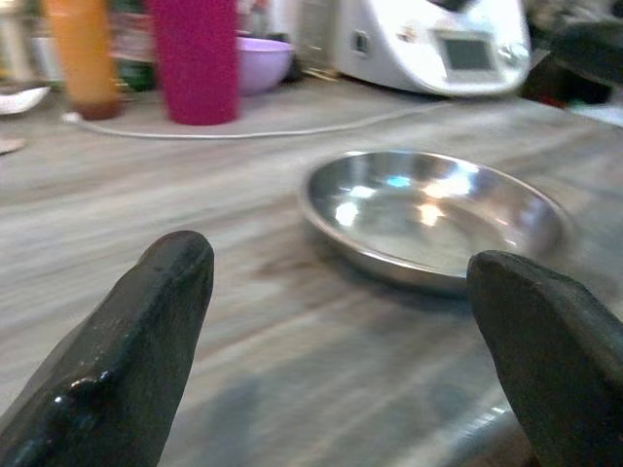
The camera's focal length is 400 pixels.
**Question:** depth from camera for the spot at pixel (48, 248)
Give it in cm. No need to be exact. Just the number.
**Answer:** 22

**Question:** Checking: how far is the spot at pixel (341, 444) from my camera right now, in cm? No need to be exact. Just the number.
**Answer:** 14

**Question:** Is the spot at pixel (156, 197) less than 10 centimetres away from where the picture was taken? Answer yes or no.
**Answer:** No

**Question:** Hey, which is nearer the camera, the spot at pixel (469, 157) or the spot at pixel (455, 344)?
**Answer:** spot at pixel (455, 344)

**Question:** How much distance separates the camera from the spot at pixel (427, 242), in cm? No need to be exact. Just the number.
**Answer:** 24

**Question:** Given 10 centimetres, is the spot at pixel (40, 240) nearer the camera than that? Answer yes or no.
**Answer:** No

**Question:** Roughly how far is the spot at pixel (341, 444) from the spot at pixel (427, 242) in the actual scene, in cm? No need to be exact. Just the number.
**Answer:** 13

